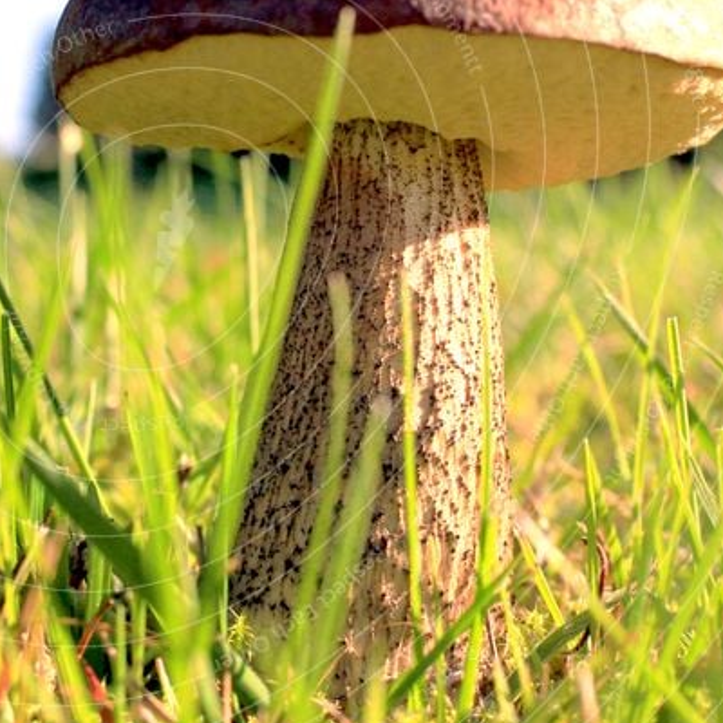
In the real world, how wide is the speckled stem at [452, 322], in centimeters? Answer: 3.6 centimeters
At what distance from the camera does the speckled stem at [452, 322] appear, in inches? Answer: 10.0 inches
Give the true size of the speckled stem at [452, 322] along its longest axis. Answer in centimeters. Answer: 8.9 centimeters
